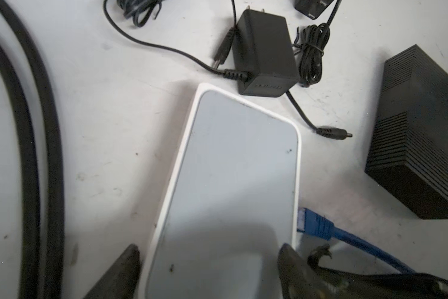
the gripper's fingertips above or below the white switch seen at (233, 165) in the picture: below
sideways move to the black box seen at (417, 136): right: 16.5 centimetres
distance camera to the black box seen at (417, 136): 15.8 centimetres
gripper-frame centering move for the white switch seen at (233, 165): right: 1.4 centimetres / up: 3.0 centimetres
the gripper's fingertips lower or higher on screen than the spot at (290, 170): lower
